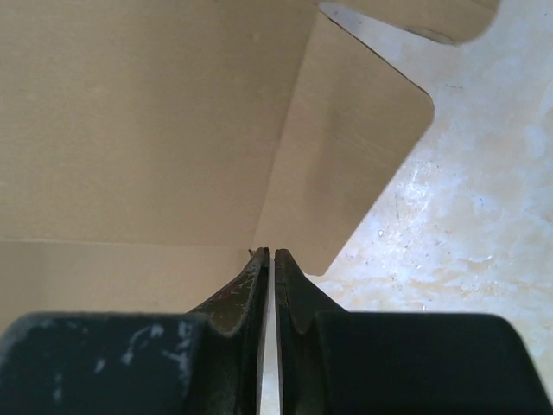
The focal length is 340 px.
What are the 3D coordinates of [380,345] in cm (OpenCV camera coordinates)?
(1.0, 1.3, 3.3)

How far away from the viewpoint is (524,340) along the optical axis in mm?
302

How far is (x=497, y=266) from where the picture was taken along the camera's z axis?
0.938 feet

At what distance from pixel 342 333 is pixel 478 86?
0.904ft

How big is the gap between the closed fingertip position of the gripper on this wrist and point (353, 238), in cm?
17.0

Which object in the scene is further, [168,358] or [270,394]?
[270,394]

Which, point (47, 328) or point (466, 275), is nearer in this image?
point (47, 328)

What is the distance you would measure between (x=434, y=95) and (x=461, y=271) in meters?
0.152

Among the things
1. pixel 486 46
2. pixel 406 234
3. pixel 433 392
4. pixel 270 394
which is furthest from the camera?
pixel 270 394

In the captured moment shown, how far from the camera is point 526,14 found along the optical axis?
22.8cm

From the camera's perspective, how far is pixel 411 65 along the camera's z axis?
9.88 inches

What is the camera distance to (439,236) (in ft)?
0.943

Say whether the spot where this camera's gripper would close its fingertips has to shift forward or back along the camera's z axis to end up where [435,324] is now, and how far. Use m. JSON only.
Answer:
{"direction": "back", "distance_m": 0.114}

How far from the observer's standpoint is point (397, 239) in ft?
0.969

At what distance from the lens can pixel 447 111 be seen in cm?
25.6

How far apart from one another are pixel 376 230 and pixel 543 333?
0.175 m

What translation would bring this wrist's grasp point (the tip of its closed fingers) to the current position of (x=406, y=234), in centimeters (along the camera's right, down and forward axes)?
(11.6, 0.1, 14.4)

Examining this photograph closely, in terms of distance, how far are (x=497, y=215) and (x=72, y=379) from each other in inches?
12.33

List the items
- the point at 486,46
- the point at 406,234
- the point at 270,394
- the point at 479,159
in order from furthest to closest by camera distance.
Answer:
the point at 270,394 > the point at 406,234 > the point at 479,159 > the point at 486,46

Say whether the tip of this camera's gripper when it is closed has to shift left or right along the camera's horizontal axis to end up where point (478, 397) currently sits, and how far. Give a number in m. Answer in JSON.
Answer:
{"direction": "right", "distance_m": 0.022}

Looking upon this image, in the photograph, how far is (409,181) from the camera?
0.278 meters

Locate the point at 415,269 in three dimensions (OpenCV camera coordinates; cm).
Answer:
(12.4, 5.3, 30.1)

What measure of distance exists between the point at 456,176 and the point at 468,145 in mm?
25

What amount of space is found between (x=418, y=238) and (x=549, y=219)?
9.9 centimetres

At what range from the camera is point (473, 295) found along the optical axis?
298mm

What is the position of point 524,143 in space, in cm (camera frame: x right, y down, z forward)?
(18.7, -5.1, 25.3)

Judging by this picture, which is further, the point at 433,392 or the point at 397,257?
the point at 397,257
